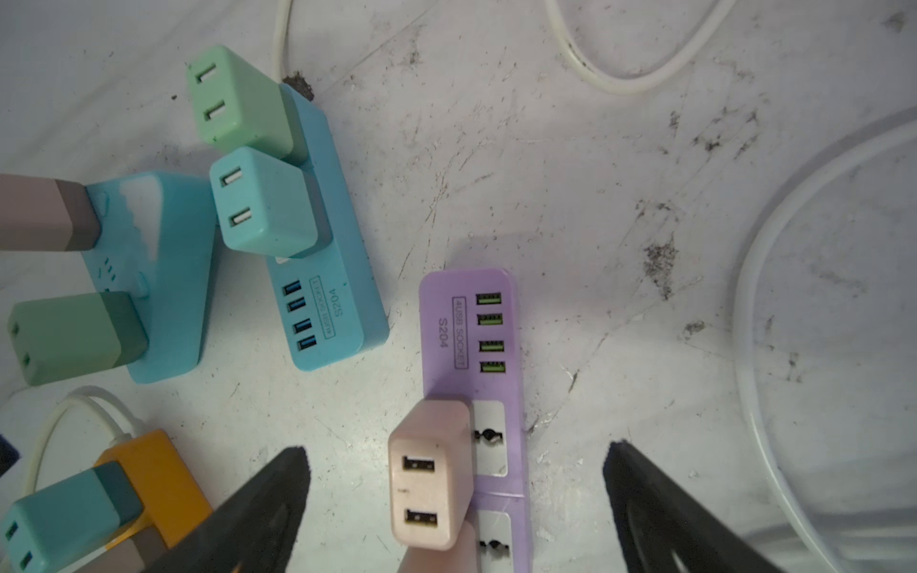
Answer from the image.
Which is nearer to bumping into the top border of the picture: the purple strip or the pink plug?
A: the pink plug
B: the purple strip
B: the purple strip
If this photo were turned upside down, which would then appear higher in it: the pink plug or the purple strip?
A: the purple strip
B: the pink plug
B: the pink plug
